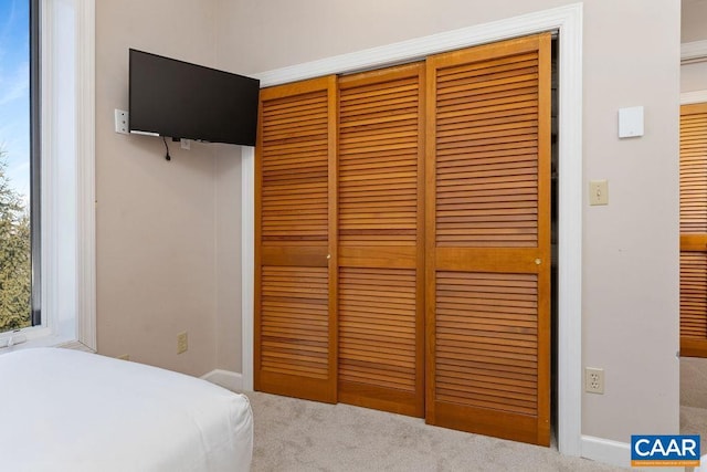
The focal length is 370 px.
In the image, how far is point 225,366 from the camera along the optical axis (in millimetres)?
2512

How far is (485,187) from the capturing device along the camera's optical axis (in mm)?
1848

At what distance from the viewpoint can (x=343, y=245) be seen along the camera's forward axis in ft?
7.21

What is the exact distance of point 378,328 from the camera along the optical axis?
6.93ft

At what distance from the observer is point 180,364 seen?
2275 mm

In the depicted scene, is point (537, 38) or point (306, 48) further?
point (306, 48)

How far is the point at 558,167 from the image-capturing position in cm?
172

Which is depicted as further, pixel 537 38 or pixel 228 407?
pixel 537 38

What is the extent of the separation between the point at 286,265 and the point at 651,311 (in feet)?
6.07

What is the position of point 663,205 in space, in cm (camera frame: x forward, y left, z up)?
(156, -130, 13)

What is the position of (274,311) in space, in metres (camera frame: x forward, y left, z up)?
(2.36, 0.50, -0.48)

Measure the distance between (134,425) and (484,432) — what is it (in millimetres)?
1644

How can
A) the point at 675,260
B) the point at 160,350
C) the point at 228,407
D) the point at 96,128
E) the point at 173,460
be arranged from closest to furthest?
the point at 173,460, the point at 228,407, the point at 675,260, the point at 96,128, the point at 160,350

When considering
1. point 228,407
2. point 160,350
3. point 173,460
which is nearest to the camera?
point 173,460

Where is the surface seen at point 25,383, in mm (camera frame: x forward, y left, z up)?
(931, 822, -369)

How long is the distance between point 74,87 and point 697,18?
3507 millimetres

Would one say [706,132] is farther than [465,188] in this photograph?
Yes

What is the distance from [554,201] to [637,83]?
59 cm

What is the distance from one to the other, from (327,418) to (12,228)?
5.90ft

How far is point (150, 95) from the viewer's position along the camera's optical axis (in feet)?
6.15

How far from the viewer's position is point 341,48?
2.15 meters

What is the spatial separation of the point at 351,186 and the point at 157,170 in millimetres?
1115

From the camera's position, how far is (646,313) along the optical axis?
5.20 ft
